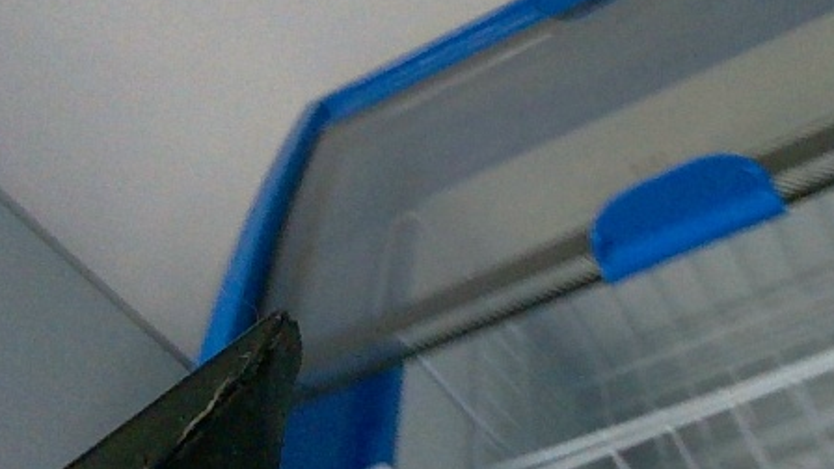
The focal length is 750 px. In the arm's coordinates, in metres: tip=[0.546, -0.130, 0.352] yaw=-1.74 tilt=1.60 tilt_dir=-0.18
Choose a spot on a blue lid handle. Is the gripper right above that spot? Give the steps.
Blue lid handle: at (686, 213)
Where the gripper would land: below the picture
Error right in the picture ≈ 0.014 m
Error up in the picture ≈ 0.178 m
Picture right, in the arm's axes = (cos(yaw), sin(yaw)) = (cos(-1.74), sin(-1.74)) = (-0.168, -0.986)
Picture up, in the arm's axes = (-sin(yaw), cos(yaw)) = (0.986, -0.168)
Move = error right · picture right + error up · picture up = 0.014 · (-0.168, -0.986) + 0.178 · (0.986, -0.168) = (0.173, -0.044) m
New position = tip + move = (0.546, -0.130) + (0.173, -0.044) = (0.719, -0.174) m
Distance to move = √(0.173² + (-0.044)²) = 0.179 m
Lined up (within 0.02 m)? 0.179 ≥ 0.02, so no
